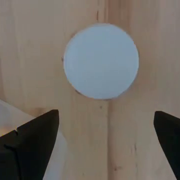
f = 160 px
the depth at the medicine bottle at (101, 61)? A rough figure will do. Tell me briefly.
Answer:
From the viewpoint of this photo, the medicine bottle at (101, 61) is 10 cm away.
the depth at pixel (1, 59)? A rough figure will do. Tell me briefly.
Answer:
From the viewpoint of this photo, pixel (1, 59) is 17 cm away.
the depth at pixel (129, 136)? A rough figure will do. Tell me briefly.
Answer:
From the viewpoint of this photo, pixel (129, 136) is 18 cm away.
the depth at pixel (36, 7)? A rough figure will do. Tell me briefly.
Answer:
From the viewpoint of this photo, pixel (36, 7) is 16 cm away.
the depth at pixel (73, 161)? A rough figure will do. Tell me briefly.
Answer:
From the viewpoint of this photo, pixel (73, 161) is 19 cm away.
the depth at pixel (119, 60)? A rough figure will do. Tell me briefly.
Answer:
From the viewpoint of this photo, pixel (119, 60) is 10 cm away.
